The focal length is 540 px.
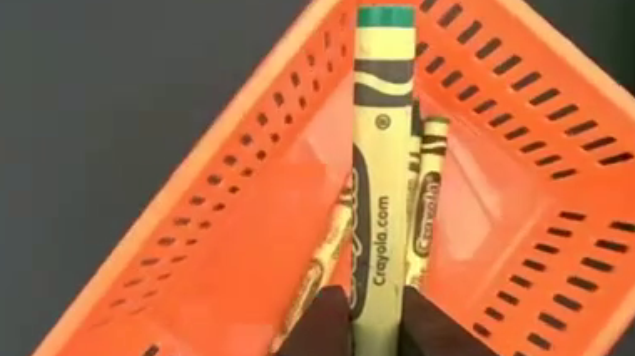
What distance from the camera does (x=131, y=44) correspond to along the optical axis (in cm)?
18.9

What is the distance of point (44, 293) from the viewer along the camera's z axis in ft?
0.61

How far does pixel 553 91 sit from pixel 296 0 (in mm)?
91

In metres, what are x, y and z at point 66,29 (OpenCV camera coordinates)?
(-0.085, -0.050, 0.188)

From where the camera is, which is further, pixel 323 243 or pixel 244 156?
pixel 323 243

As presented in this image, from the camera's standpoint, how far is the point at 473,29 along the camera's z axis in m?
0.15

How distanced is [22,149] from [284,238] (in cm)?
9.5

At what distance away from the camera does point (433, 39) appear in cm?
16.9

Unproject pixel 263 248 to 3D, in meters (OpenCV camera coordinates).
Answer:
(-0.019, 0.024, 0.187)

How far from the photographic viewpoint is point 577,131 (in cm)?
16.2

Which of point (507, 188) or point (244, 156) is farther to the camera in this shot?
point (507, 188)

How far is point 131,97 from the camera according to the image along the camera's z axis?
189 millimetres

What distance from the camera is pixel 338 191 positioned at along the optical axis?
18.9 cm

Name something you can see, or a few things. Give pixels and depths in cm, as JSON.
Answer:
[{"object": "yellow crayon", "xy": [380, 224], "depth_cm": 9.2}]

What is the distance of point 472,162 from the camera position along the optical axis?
0.19 m

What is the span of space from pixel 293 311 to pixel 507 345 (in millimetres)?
70

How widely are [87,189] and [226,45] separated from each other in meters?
0.07
